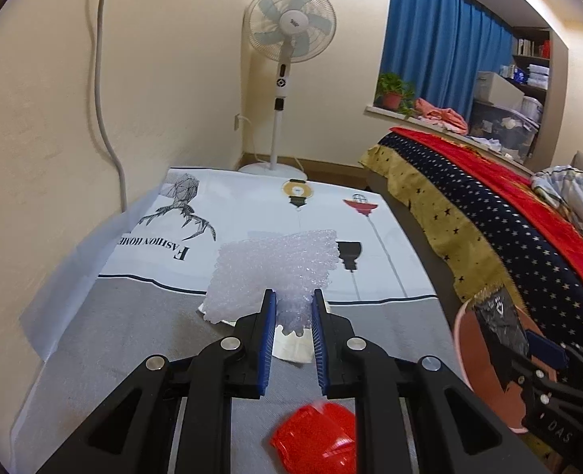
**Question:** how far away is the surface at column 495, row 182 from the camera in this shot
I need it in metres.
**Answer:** 0.455 m

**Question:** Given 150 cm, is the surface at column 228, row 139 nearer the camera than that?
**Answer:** yes

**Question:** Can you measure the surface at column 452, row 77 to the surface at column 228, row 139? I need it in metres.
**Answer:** 2.180 m

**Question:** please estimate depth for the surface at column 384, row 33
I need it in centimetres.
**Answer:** 104.5 cm

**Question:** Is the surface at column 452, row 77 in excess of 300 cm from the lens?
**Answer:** no

